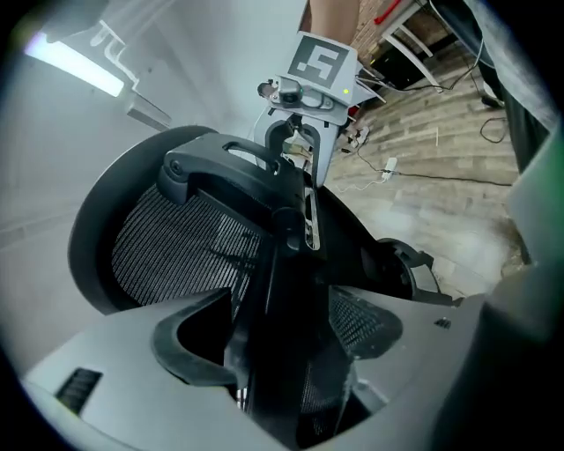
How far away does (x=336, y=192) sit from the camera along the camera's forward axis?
2777mm

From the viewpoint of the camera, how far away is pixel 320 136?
157mm

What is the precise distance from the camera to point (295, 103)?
141 mm

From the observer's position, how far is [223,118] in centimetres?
446.9

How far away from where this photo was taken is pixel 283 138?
0.661 ft

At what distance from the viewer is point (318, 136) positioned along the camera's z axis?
15.9 cm

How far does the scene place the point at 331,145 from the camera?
16.0 centimetres

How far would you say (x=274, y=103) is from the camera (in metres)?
0.15

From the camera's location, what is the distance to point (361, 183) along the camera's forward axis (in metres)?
2.02
